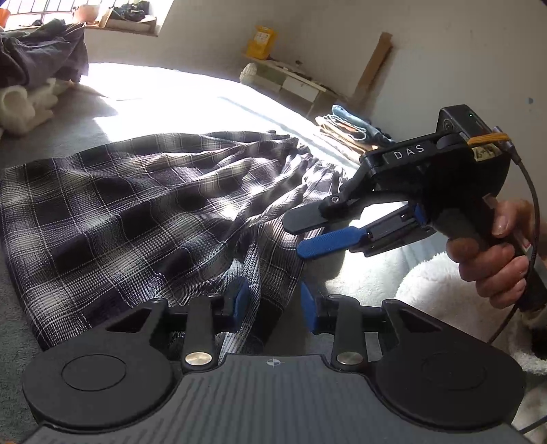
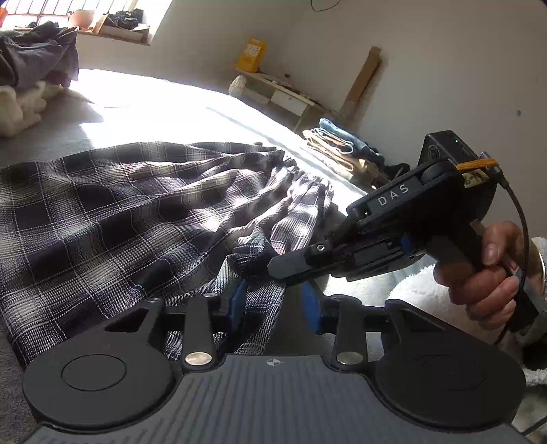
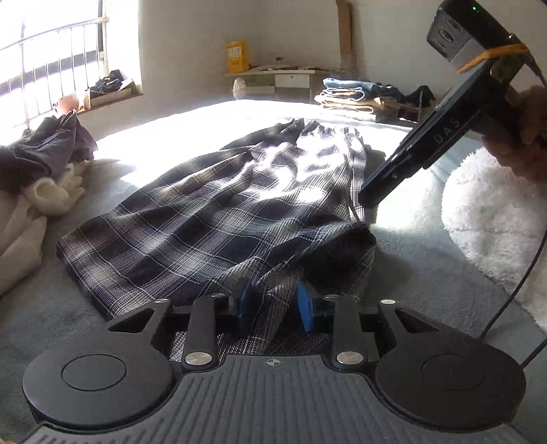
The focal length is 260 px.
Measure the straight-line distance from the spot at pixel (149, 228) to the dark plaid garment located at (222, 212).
81mm
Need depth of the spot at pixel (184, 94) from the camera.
1643mm
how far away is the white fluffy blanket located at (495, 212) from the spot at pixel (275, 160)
308mm
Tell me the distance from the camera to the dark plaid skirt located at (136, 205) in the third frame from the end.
194mm
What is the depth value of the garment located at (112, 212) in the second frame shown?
187mm
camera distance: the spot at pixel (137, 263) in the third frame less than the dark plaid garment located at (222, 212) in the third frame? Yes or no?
yes
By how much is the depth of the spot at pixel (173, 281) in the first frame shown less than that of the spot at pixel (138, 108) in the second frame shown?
283mm
